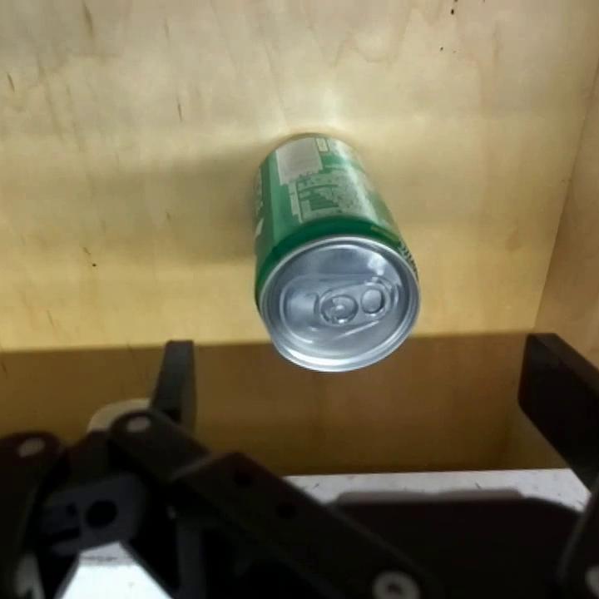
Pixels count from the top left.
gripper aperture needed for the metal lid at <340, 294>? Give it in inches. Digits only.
2.0
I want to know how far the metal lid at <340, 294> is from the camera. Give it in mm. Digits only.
202
